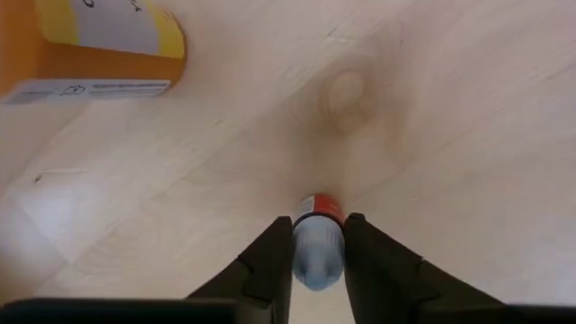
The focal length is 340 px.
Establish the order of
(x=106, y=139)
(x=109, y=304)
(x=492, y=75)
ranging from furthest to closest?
(x=106, y=139), (x=492, y=75), (x=109, y=304)

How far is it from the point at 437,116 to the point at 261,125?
0.212 ft

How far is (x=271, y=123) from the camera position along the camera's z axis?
0.13 meters

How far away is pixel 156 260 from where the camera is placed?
0.500 ft

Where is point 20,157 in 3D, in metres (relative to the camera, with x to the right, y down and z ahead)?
(-0.124, -0.002, 0.150)

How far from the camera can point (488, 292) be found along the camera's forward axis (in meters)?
0.14

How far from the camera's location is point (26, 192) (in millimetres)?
154

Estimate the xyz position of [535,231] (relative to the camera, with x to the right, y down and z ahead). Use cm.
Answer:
(9.2, 2.6, 12.8)

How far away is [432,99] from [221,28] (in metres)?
0.08

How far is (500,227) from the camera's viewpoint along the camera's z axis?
0.424ft

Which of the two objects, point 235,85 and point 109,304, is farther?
point 235,85

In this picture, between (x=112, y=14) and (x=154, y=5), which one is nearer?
(x=112, y=14)

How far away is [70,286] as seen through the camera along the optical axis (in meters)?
0.16

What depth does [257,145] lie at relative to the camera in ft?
0.44

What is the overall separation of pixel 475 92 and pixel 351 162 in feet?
0.16

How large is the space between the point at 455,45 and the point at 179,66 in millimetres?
98

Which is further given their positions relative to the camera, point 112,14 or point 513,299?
point 513,299

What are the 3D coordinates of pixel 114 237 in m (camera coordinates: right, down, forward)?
(-0.081, 0.035, 0.153)

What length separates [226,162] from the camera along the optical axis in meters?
0.14

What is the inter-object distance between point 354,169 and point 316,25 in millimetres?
55

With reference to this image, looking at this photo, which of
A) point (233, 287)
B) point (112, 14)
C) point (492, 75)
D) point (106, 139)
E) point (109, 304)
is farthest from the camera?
point (106, 139)

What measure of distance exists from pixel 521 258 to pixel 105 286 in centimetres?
18.3

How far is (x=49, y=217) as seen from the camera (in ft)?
0.51
